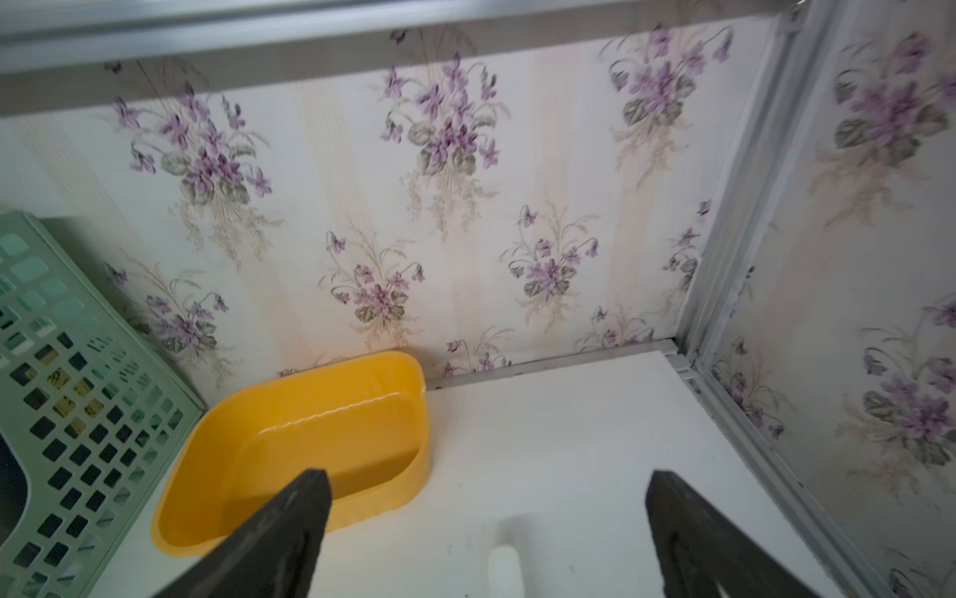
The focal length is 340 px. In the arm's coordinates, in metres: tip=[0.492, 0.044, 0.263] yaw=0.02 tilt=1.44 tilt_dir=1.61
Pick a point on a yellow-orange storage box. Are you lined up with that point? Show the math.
Yellow-orange storage box: at (372, 502)
Spot straight below the gripper: below the image
Gap right in the image ≈ -0.122 m
Gap up in the image ≈ 0.109 m
Image right, in the arm's axes = (cos(yaw), sin(yaw)) = (cos(0.02), sin(0.02)) = (1.000, 0.020)
Image up, in the arm's axes = (-sin(yaw), cos(yaw)) = (-0.020, 1.000)
Move = gap right * image right + gap up * image up = -0.122 * (1.000, 0.020) + 0.109 * (-0.020, 1.000) = (-0.124, 0.107) m
New position = tip + move = (0.492, 0.044) + (-0.124, 0.107) = (0.368, 0.151) m
Distance to move = sqrt((-0.124)^2 + 0.107^2) = 0.164 m
Lined up (within 0.02 m)? 0.164 >= 0.02, so no
